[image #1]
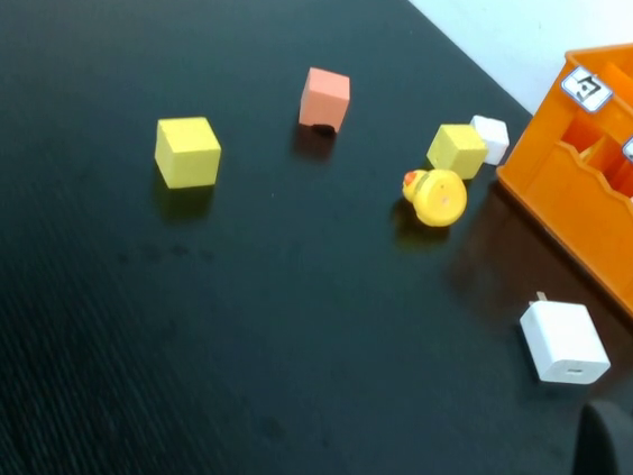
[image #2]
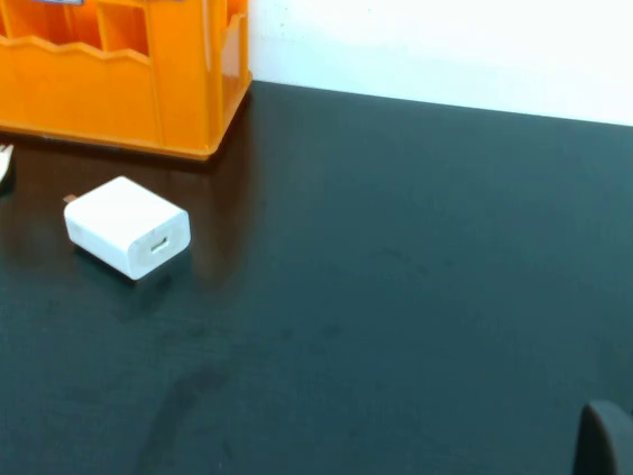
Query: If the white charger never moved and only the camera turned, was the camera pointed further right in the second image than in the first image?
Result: yes
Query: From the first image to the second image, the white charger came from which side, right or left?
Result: right
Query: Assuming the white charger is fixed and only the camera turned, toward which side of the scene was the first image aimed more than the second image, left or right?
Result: left
